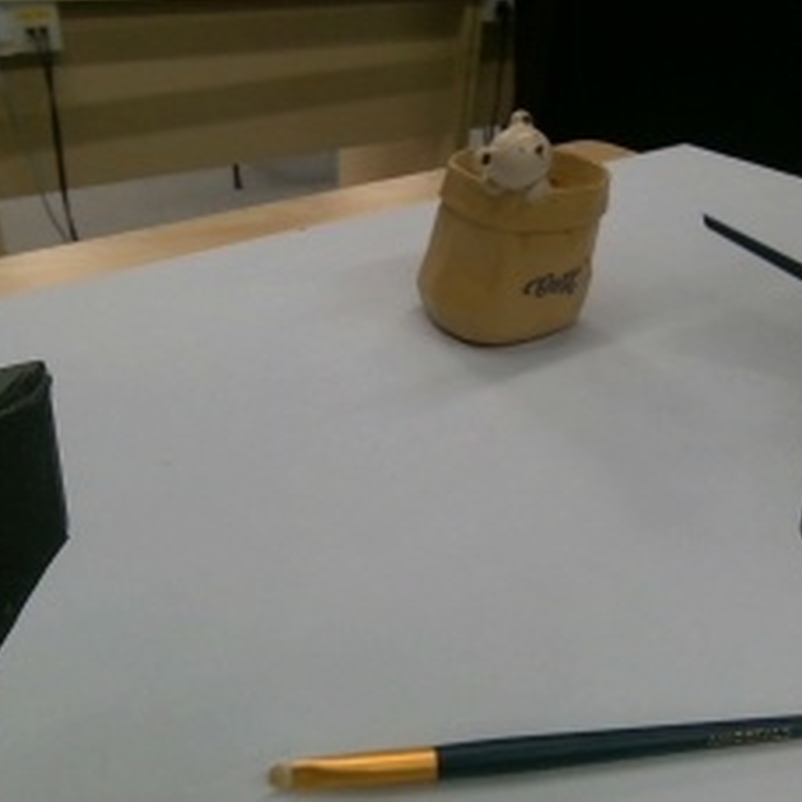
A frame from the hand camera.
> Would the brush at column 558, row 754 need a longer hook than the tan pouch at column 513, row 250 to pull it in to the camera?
No
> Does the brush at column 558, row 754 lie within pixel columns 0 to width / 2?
No
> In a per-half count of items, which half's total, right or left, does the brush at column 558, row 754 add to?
Right
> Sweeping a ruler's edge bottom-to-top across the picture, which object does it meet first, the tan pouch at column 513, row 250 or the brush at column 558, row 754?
The brush
